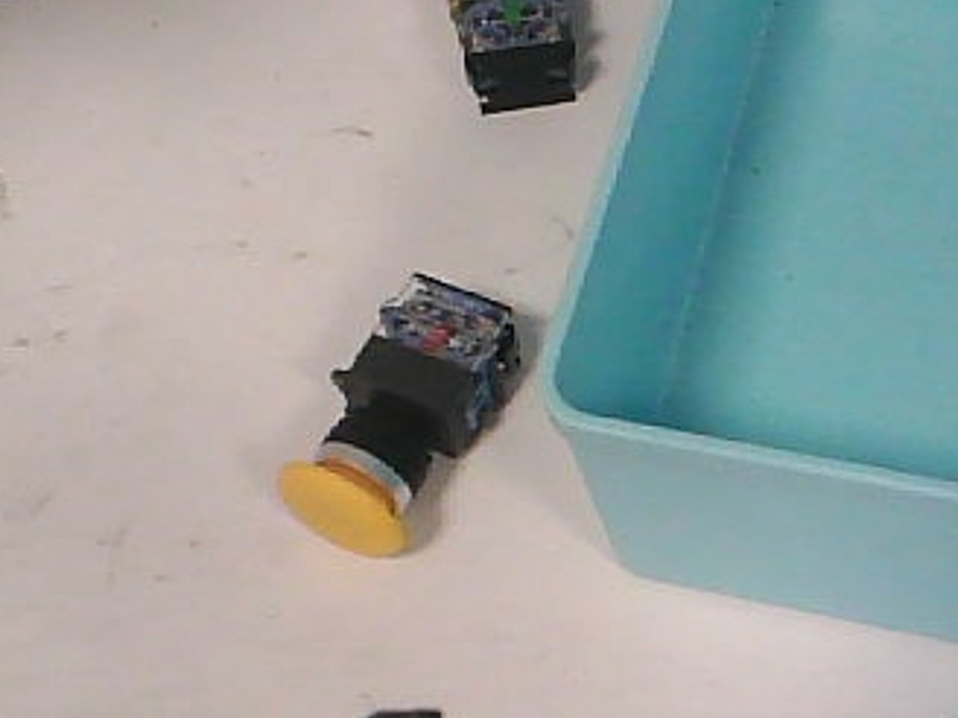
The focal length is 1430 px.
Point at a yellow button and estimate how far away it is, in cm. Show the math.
Pixel: (337, 500)
Edges: (280, 474), (408, 538)
Size in the image = √((408 - 280)² + (538 - 474)²) = 143 px
Actual size ≈ 3.8 cm
Distance = focal length · actual size / size in the image = 1430 · 3.8 / 143 = 38.0 cm
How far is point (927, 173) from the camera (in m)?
0.47
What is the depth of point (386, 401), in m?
0.41
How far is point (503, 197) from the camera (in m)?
0.47
